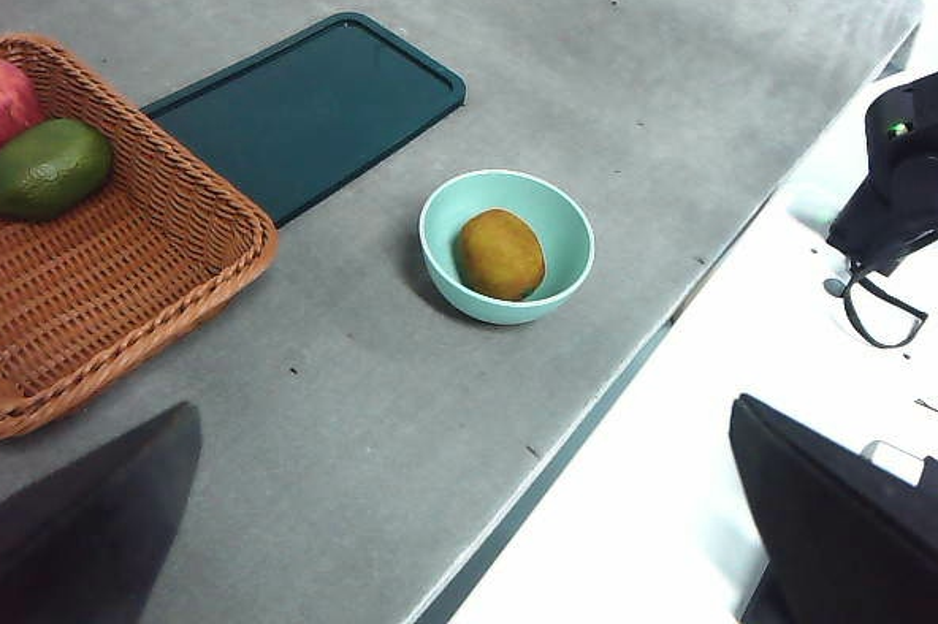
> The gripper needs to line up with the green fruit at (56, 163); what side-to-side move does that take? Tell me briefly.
Roughly 266mm to the left.
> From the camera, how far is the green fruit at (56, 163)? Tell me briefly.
Maybe 465mm.
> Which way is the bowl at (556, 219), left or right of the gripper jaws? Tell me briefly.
Easy: right.
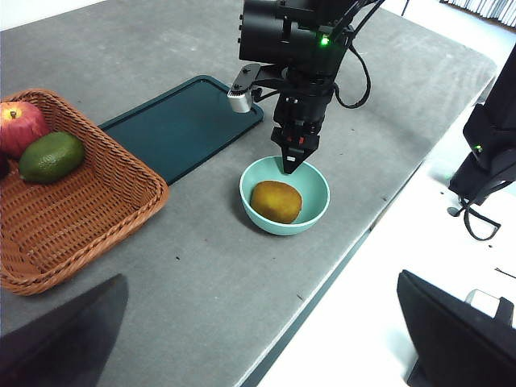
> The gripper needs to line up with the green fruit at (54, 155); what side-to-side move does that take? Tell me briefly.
Roughly 266mm to the left.
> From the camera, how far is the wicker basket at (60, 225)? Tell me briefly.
Maybe 455mm.
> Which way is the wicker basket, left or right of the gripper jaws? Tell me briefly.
Easy: left.
